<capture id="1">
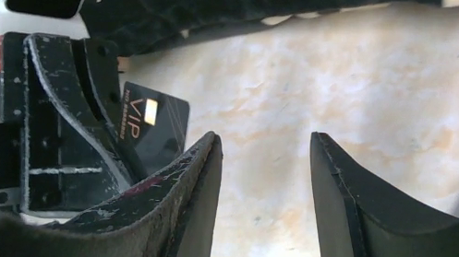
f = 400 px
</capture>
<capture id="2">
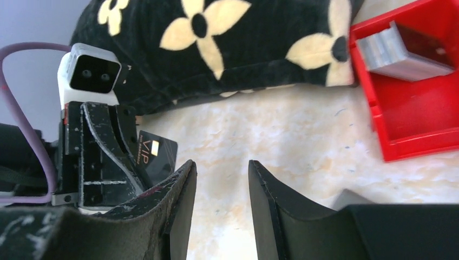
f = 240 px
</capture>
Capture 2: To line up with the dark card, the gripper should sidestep left.
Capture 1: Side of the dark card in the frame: left.
